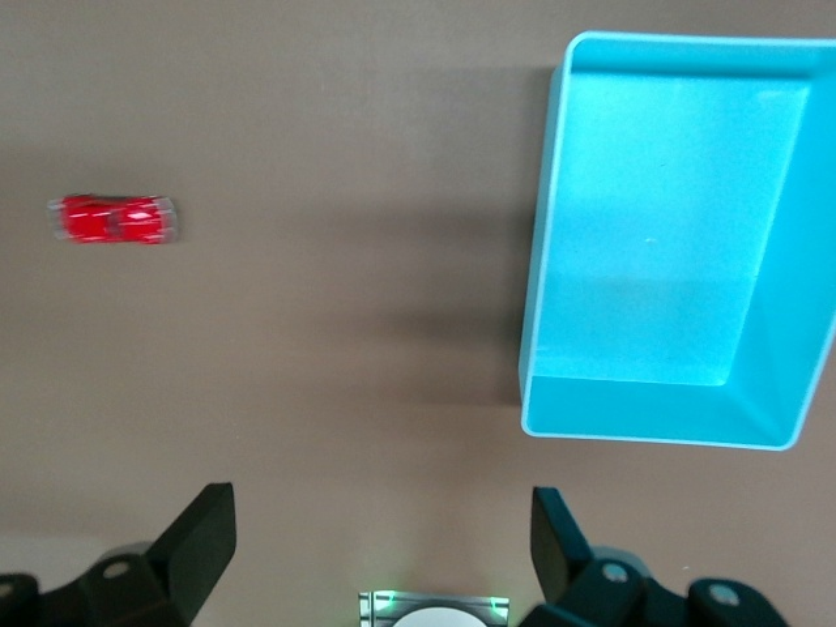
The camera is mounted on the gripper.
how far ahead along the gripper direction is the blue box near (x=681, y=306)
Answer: Approximately 34.4 cm.
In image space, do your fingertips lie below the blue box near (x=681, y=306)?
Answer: Yes.
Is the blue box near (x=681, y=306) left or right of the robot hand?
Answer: Right, no doubt.
